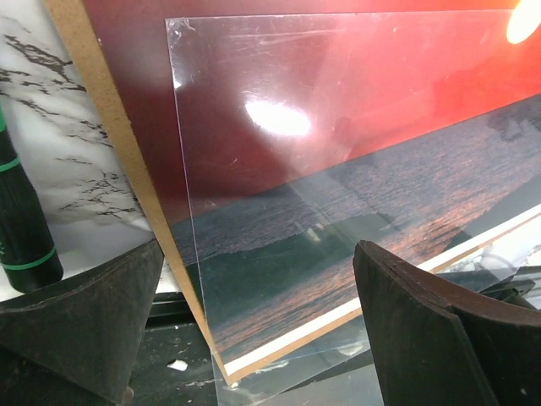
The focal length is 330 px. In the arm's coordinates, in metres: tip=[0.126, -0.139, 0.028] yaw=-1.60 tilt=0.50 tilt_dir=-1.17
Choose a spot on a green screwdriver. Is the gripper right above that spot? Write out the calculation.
Green screwdriver: at (29, 257)
Going straight down, the gripper lands at: (243, 225)
Error right in the picture ≈ -0.081 m
Error up in the picture ≈ 0.027 m (measured parallel to the ground, though from here the point appears below the landing spot)
Picture right, in the arm's axes = (cos(yaw), sin(yaw)) = (cos(-1.60), sin(-1.60)) = (-0.029, -1.000)
Picture up, in the arm's axes = (-sin(yaw), cos(yaw)) = (1.000, -0.029)
Move = error right · picture right + error up · picture up = -0.081 · (-0.029, -1.000) + 0.027 · (1.000, -0.029) = (0.029, 0.080) m
Goal = tip + move = (0.126, -0.139) + (0.029, 0.080) = (0.155, -0.059) m
Length of the move = √(0.029² + 0.080²) = 0.085 m
Lined up (within 0.02 m)? 0.085 ≥ 0.02, so no
